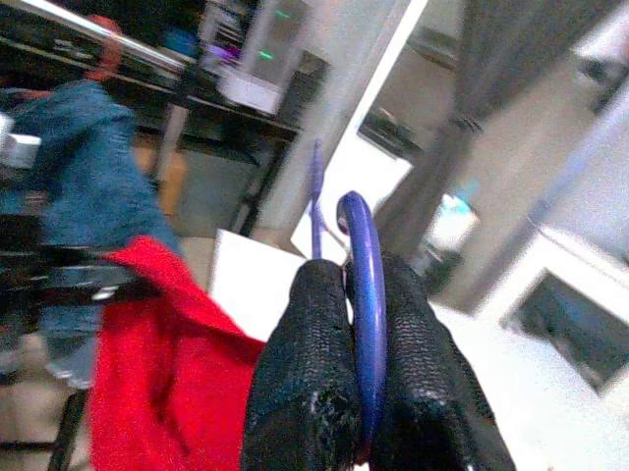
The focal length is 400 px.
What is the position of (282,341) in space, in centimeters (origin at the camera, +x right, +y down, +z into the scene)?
(-0.5, 1.8, 6.6)

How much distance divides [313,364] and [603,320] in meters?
1.088

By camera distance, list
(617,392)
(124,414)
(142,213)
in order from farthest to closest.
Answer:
(617,392), (142,213), (124,414)

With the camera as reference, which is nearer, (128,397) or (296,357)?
(296,357)

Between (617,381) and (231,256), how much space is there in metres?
0.905

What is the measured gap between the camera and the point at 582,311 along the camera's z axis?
3.051 ft

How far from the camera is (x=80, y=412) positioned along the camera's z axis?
29.98 inches

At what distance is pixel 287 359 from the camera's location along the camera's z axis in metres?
0.062

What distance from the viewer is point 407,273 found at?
84 mm

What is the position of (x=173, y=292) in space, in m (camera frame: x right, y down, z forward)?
(-0.079, 0.034, 0.226)

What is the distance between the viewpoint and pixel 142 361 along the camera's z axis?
24.8cm

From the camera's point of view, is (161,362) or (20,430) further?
(20,430)

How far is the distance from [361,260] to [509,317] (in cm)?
110.1

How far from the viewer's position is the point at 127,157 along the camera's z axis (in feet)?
1.589

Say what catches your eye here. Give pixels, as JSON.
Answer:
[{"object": "blue hanger", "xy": [365, 266]}]

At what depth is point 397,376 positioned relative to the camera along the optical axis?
61 millimetres

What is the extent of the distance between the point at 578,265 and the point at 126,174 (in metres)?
0.960

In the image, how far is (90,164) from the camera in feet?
1.580
